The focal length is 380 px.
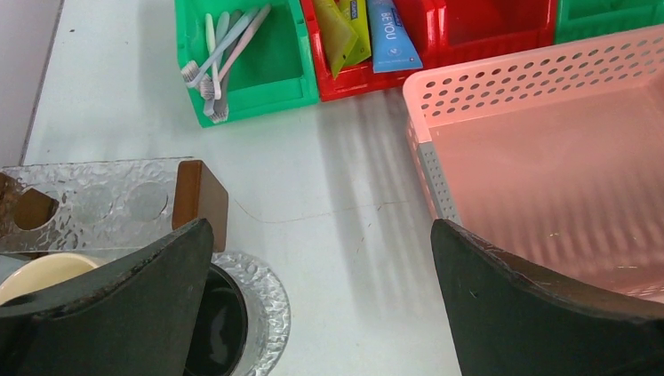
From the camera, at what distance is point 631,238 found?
0.34 metres

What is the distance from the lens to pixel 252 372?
311 mm

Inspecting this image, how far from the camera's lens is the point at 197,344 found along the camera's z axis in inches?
12.45

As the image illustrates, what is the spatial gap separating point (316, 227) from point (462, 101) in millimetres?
182

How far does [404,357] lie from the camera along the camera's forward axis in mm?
314

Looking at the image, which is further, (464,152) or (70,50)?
(70,50)

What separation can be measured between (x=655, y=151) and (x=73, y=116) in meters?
0.60

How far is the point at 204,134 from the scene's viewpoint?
1.311ft

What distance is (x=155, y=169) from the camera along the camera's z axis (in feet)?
1.01

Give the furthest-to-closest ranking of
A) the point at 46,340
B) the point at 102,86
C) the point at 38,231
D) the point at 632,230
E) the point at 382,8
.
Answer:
1. the point at 102,86
2. the point at 382,8
3. the point at 632,230
4. the point at 38,231
5. the point at 46,340

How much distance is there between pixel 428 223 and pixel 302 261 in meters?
0.12

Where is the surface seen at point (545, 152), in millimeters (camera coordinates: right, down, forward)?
(208, -35, 375)

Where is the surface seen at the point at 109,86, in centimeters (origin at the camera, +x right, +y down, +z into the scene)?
(-25.5, -11.6, 43.0)

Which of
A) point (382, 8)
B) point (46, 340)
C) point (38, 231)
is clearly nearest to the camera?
point (46, 340)

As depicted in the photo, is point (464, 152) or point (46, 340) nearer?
point (46, 340)

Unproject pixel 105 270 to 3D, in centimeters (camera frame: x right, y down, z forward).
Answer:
(-5.6, 2.0, 9.3)

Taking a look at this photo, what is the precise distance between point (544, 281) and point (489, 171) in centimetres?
30.4

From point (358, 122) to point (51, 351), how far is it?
1.174 feet

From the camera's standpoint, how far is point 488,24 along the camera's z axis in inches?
17.23

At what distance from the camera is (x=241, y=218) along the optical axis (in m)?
0.36

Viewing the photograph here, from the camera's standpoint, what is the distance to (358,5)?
0.41m

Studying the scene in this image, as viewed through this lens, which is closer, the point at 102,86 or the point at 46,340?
the point at 46,340

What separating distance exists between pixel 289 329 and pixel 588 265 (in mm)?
264
